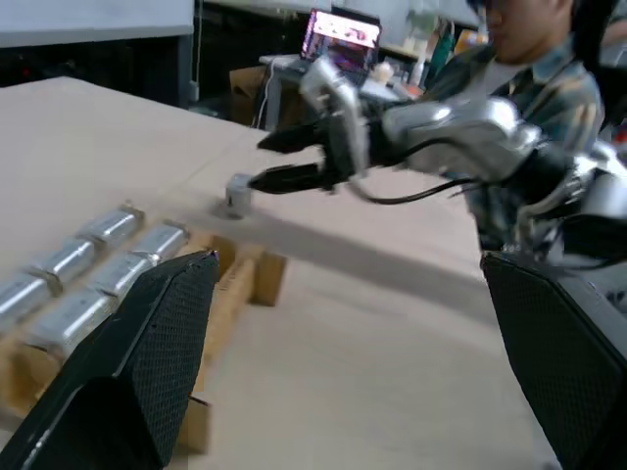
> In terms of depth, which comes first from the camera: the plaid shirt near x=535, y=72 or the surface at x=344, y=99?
The surface at x=344, y=99.
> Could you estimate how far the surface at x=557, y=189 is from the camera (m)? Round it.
Approximately 0.33 m.
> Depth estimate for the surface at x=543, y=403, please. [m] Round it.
Approximately 0.08 m.
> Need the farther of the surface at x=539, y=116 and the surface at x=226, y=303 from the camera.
The surface at x=539, y=116.
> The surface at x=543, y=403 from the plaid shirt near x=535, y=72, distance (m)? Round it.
Approximately 0.94 m.
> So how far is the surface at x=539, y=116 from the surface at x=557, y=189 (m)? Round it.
Approximately 0.57 m.
